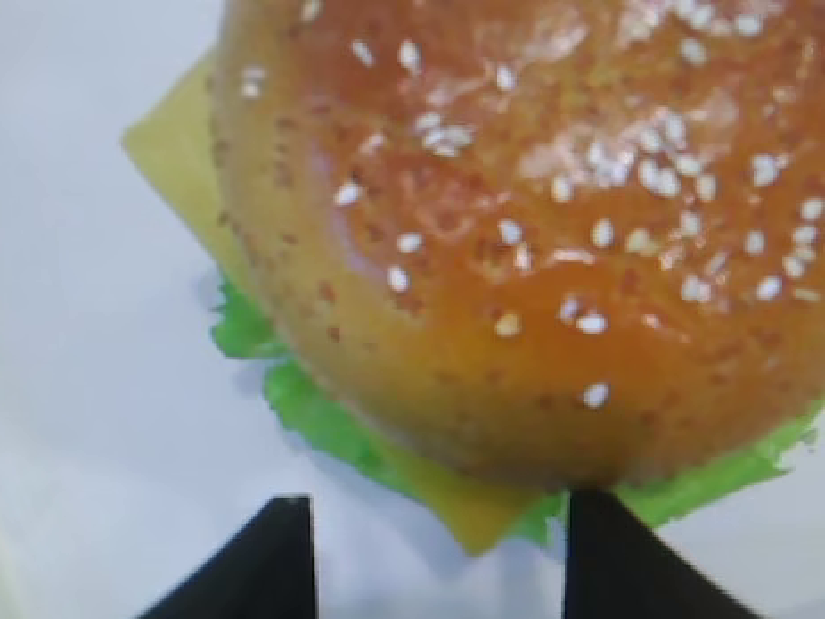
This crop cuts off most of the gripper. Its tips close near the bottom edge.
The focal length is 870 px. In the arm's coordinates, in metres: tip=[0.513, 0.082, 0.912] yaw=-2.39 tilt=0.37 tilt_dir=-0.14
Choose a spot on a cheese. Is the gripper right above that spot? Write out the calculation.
Cheese: pixel (473, 509)
Spot straight below the gripper: (469, 539)
Error right in the picture ≈ 0.001 m
Error up in the picture ≈ 0.006 m
Picture right, in the arm's axes = (cos(yaw), sin(yaw)) = (cos(-2.39), sin(-2.39)) = (-0.731, -0.683)
Picture up, in the arm's axes = (-sin(yaw), cos(yaw)) = (0.683, -0.731)
Move = error right * picture right + error up * picture up = 0.001 * (-0.731, -0.683) + 0.006 * (0.683, -0.731) = (0.003, -0.005) m
Goal = tip + move = (0.513, 0.082) + (0.003, -0.005) = (0.516, 0.077) m
Length of the move = sqrt(0.003^2 + (-0.005)^2) = 0.006 m
Lined up (within 0.02 m)? 0.006 < 0.02, so yes
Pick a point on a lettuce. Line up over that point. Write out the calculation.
Lettuce: pixel (309, 414)
Spot straight below the gripper: (469, 539)
Error right in the picture ≈ -0.031 m
Error up in the picture ≈ 0.019 m
Picture right, in the arm's axes = (cos(yaw), sin(yaw)) = (cos(-2.39), sin(-2.39)) = (-0.731, -0.683)
Picture up, in the arm's axes = (-sin(yaw), cos(yaw)) = (0.683, -0.731)
Move = error right * picture right + error up * picture up = -0.031 * (-0.731, -0.683) + 0.019 * (0.683, -0.731) = (0.036, 0.007) m
Goal = tip + move = (0.513, 0.082) + (0.036, 0.007) = (0.549, 0.089) m
Length of the move = sqrt(0.036^2 + 0.007^2) = 0.037 m
Lined up before moving (within 0.02 m)? 0.037 >= 0.02, so no
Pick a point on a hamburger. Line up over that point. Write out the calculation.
Hamburger: pixel (596, 234)
Spot straight below the gripper: (469, 539)
Error right in the picture ≈ 0.022 m
Error up in the picture ≈ 0.046 m
Picture right, in the arm's axes = (cos(yaw), sin(yaw)) = (cos(-2.39), sin(-2.39)) = (-0.731, -0.683)
Picture up, in the arm's axes = (-sin(yaw), cos(yaw)) = (0.683, -0.731)
Move = error right * picture right + error up * picture up = 0.022 * (-0.731, -0.683) + 0.046 * (0.683, -0.731) = (0.015, -0.049) m
Goal = tip + move = (0.513, 0.082) + (0.015, -0.049) = (0.528, 0.033) m
Length of the move = sqrt(0.015^2 + (-0.049)^2) = 0.051 m
Lined up before moving (within 0.02 m)? 0.051 >= 0.02, so no
